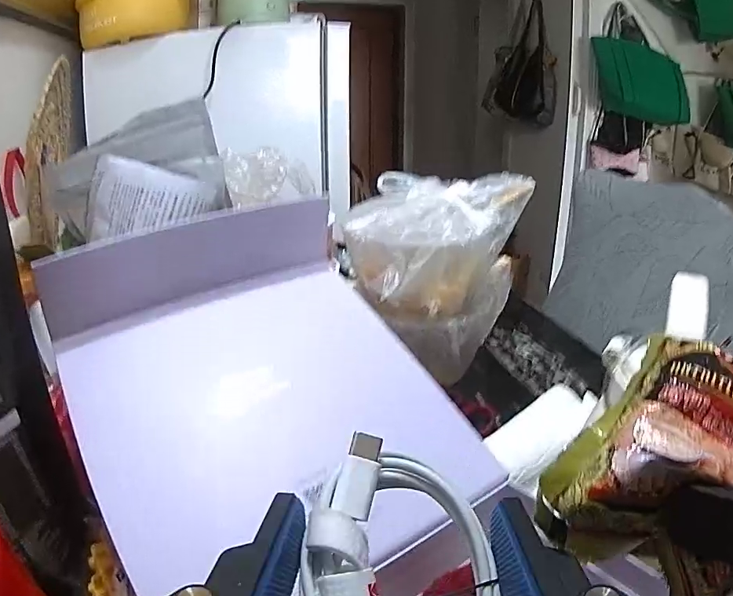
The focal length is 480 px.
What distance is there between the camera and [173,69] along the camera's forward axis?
759 mm

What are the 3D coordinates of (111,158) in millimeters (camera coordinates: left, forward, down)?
(249, 415, -146)

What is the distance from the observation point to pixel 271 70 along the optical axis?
2.685 ft

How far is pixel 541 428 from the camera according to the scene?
361 mm

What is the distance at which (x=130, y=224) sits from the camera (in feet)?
1.326

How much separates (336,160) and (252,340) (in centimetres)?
68.9

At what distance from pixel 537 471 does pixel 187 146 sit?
0.434 meters

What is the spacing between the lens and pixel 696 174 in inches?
75.35

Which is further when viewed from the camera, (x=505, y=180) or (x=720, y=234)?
(x=720, y=234)

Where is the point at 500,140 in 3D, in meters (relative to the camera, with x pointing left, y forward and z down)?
(-0.719, 2.506, -0.895)

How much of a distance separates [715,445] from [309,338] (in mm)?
260

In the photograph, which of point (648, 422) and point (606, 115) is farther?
point (606, 115)

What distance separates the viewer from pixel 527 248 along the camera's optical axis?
2295mm

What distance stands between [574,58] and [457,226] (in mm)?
1696

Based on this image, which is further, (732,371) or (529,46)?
(529,46)

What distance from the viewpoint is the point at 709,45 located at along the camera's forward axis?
66.62 inches

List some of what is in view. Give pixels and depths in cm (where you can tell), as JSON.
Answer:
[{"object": "cereal packet", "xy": [677, 439], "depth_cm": 9.5}, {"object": "coiled charging cable", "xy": [395, 588]}, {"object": "open lilac box", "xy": [254, 415], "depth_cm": 26.6}]

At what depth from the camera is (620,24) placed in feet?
5.086
